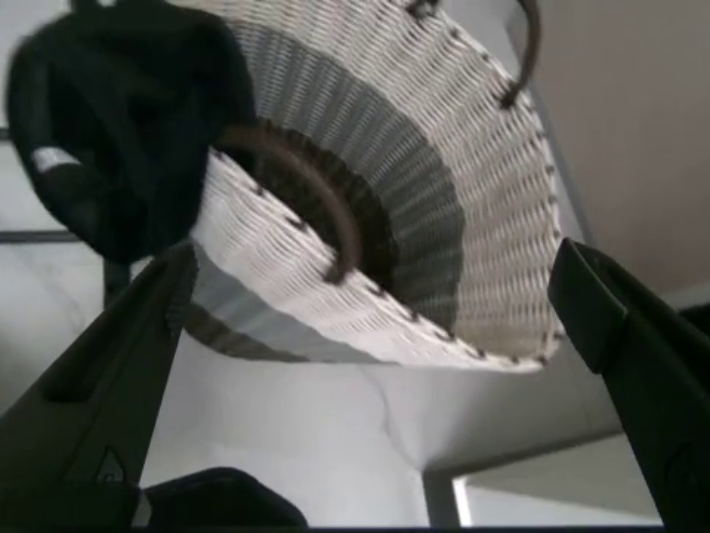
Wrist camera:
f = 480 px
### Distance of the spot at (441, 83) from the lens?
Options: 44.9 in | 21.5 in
21.5 in

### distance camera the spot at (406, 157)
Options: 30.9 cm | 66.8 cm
66.8 cm

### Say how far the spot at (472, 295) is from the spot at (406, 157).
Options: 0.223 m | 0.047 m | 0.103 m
0.223 m

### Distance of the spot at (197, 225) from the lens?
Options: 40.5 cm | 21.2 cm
40.5 cm

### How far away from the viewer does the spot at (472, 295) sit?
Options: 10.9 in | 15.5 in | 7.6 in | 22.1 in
22.1 in

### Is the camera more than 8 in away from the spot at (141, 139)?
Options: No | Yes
Yes

